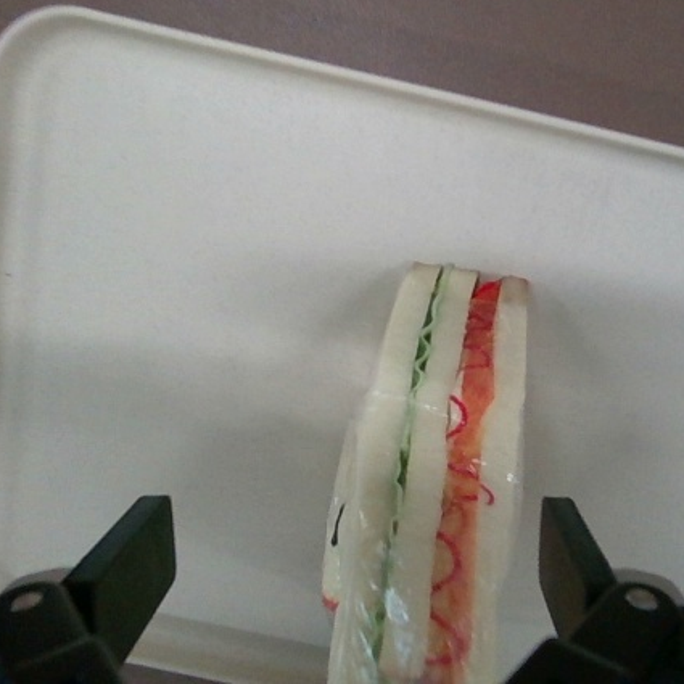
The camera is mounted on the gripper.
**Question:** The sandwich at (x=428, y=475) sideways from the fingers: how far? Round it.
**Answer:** Right: 0.02 m

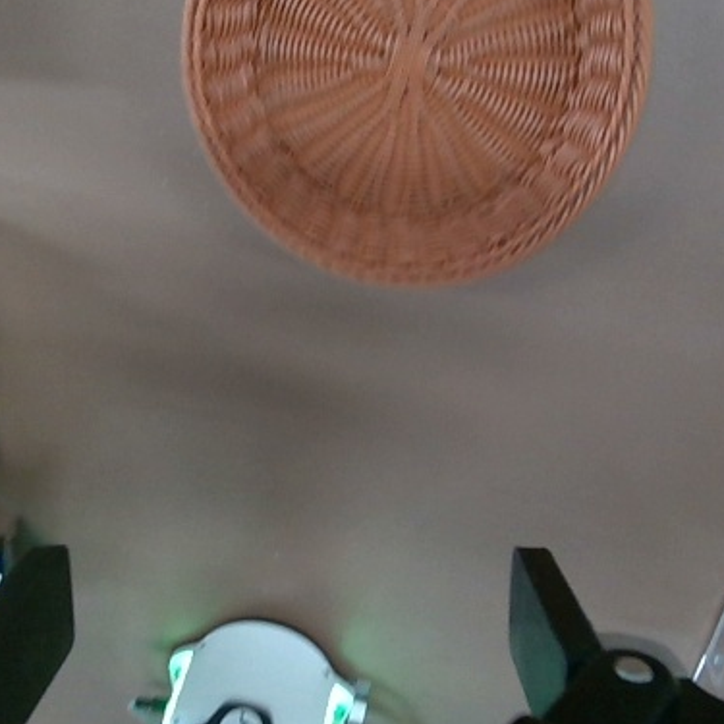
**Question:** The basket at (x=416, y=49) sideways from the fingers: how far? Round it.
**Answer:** Right: 0.06 m

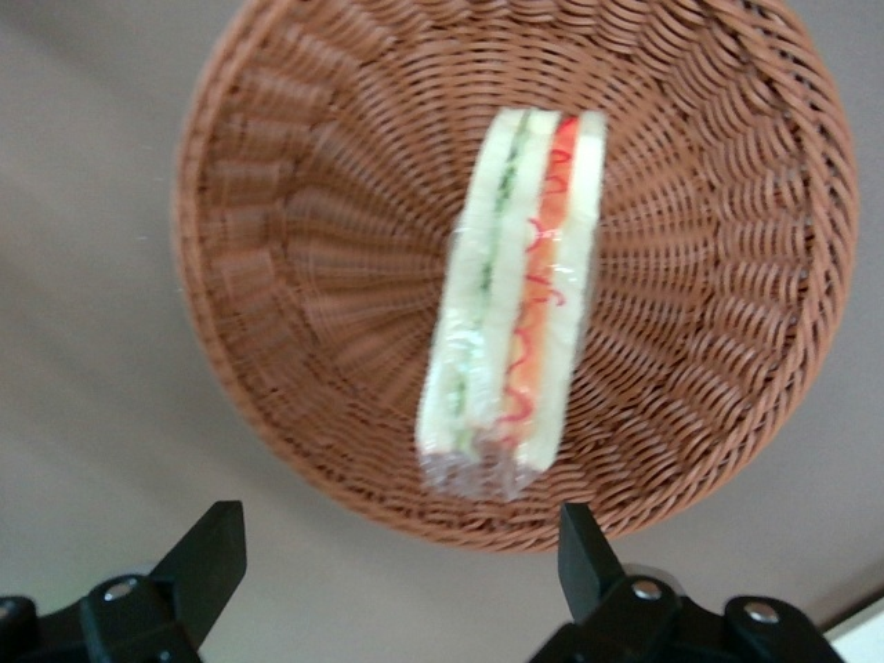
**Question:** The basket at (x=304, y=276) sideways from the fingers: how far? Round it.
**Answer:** Left: 0.06 m

